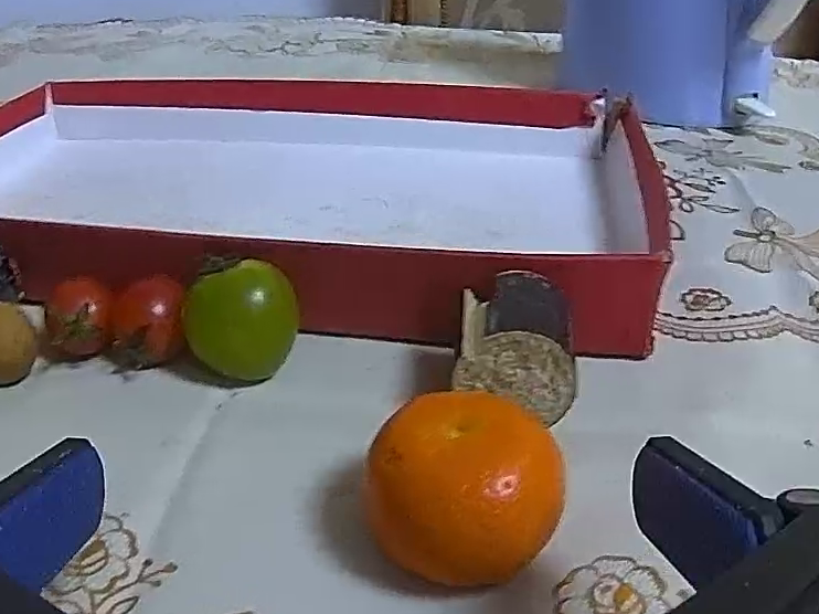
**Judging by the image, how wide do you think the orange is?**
4 cm

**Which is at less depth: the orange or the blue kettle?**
the orange

